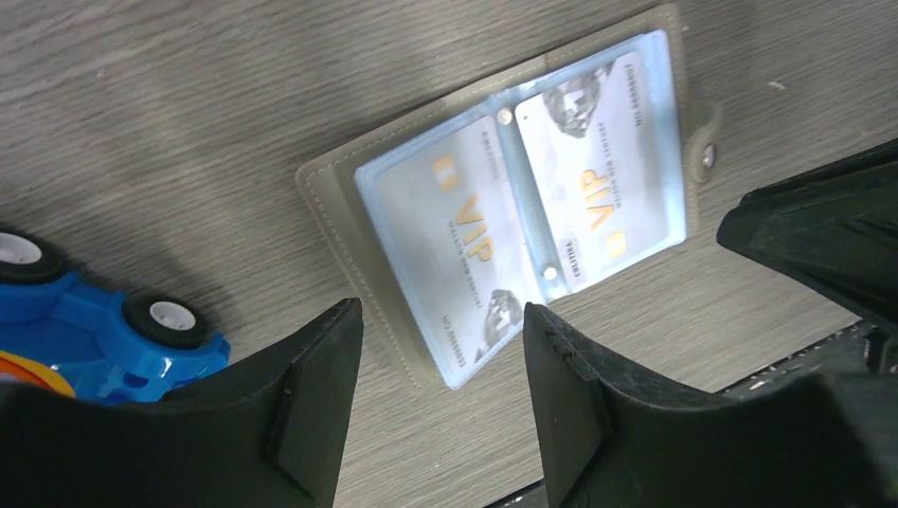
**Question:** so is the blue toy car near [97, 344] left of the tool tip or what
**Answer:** Yes

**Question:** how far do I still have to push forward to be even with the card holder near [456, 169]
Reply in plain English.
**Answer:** Depth-wise, along the approach, the card holder near [456, 169] lies in front of the fingers by 47 millimetres.

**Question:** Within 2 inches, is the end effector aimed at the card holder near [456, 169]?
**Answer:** Yes

